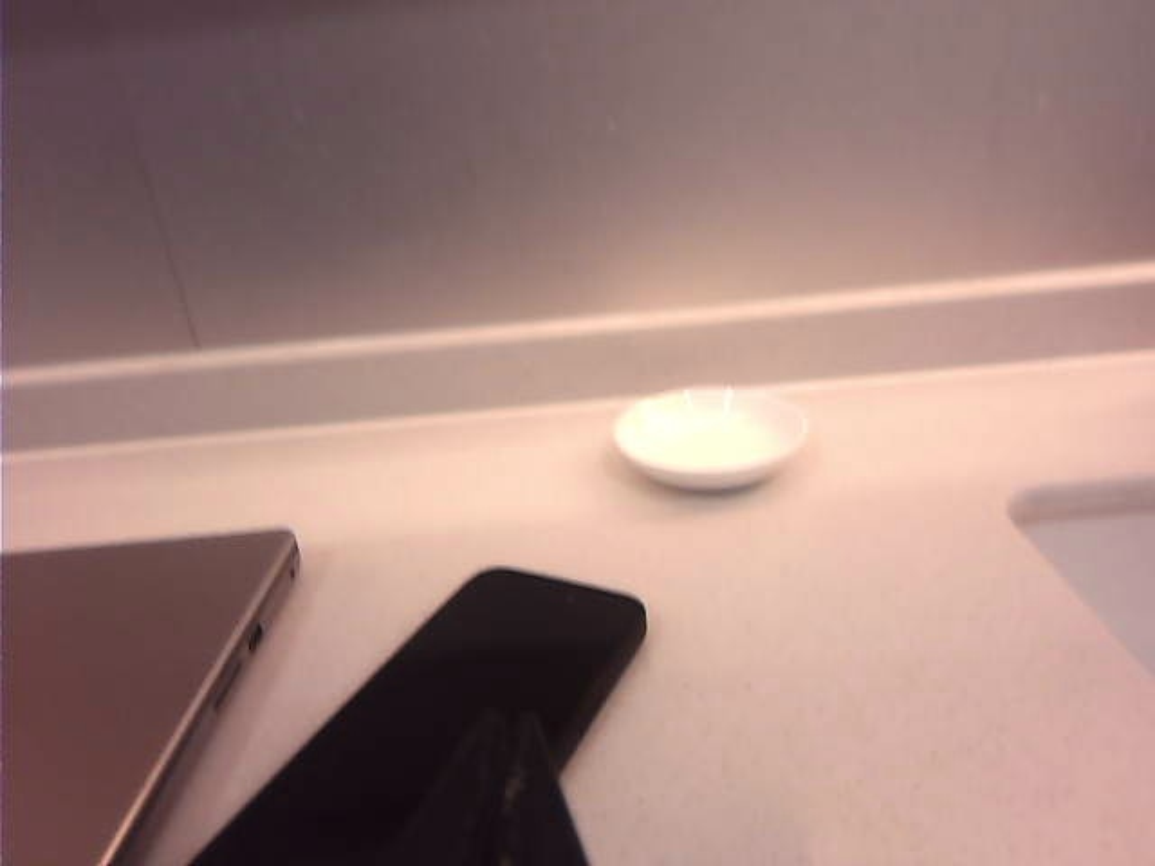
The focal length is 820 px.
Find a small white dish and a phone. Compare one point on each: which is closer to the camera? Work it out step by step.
Small white dish: pixel (704, 437), depth ≈ 44.9 cm
Phone: pixel (518, 641), depth ≈ 29.9 cm
Comparison: 29.9 < 44.9
Closer: phone
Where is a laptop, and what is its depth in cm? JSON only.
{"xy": [130, 639], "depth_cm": 30.2}
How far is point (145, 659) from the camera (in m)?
0.290
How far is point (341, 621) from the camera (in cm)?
33.5
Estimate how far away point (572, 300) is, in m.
0.517
